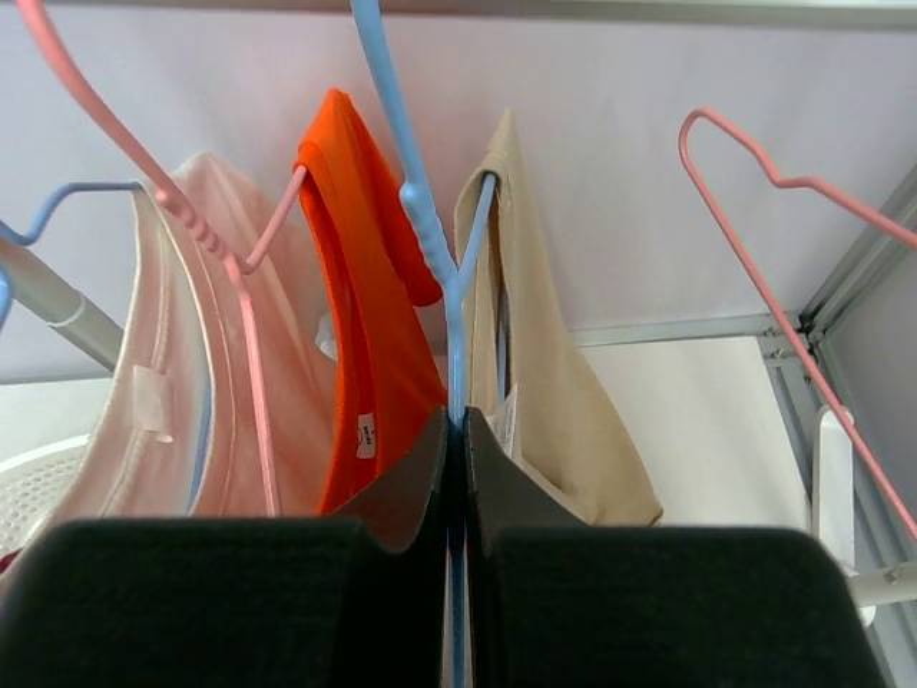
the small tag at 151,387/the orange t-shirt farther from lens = The orange t-shirt
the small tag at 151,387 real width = 16 mm
